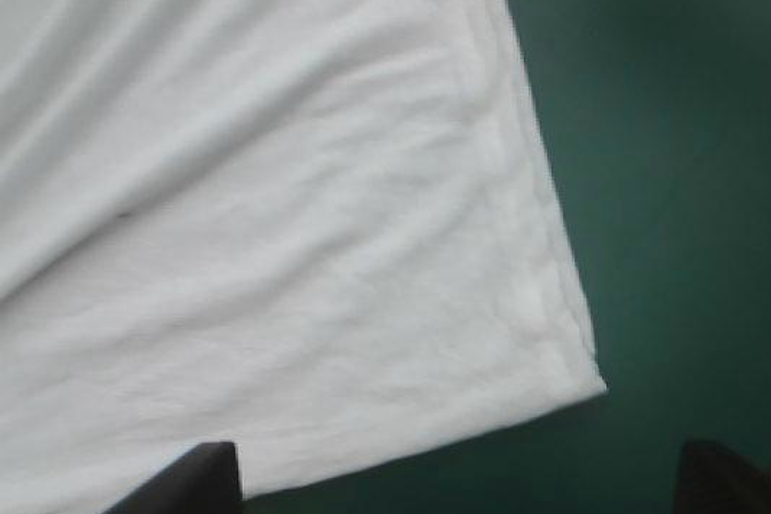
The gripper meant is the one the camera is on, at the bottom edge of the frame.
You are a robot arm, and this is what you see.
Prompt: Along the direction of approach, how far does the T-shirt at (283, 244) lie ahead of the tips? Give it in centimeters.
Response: 17.1 cm

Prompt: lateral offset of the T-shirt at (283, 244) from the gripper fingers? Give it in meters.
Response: 0.068 m left

